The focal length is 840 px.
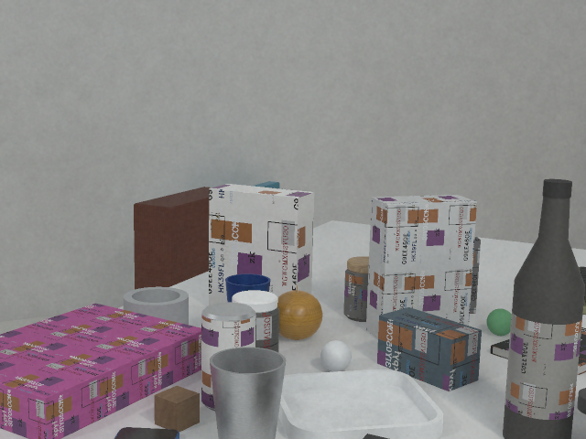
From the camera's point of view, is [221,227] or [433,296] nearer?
[433,296]

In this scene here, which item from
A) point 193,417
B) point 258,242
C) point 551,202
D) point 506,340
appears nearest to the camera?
point 551,202

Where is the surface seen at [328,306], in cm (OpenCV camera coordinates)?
(6.1, 15.2, 146.2)

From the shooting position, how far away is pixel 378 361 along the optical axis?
3.916 ft

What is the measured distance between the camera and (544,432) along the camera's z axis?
0.931 metres

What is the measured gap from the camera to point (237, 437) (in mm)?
878

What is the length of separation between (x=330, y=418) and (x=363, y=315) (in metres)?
0.384

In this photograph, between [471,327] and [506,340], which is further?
[506,340]

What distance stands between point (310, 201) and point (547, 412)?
1.864 feet

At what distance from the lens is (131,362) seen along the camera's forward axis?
1.030m

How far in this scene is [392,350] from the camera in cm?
117.1

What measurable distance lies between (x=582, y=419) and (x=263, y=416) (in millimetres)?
416

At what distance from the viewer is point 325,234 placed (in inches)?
80.69

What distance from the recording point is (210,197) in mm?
1400

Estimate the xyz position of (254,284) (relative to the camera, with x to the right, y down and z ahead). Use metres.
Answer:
(-0.059, 0.099, 1.270)

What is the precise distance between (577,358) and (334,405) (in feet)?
0.973

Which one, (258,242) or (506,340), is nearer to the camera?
(506,340)

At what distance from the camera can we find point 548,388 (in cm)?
92.1

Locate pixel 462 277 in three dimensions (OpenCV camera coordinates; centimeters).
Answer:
(26.3, 9.0, 130.2)

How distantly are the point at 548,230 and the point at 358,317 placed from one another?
517mm

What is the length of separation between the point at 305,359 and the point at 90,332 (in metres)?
0.304

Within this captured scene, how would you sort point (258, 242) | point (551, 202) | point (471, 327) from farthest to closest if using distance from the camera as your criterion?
point (258, 242), point (471, 327), point (551, 202)

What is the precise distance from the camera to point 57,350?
1.059 meters
